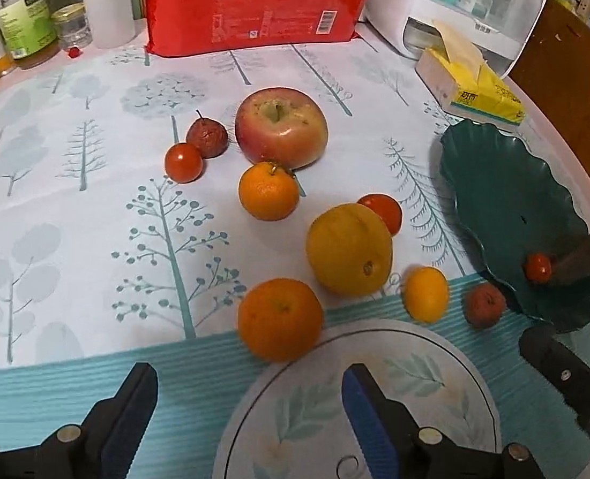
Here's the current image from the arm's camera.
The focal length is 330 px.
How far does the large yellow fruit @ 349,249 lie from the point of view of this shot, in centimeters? Roughly 17.7 centimeters.
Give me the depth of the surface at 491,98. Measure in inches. Roughly 13.3 inches.
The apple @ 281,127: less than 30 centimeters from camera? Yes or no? Yes.
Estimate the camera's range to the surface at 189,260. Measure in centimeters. Roughly 20.4 centimeters.
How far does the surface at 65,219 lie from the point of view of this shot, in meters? Roughly 0.202 meters.
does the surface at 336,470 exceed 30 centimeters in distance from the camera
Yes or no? No.
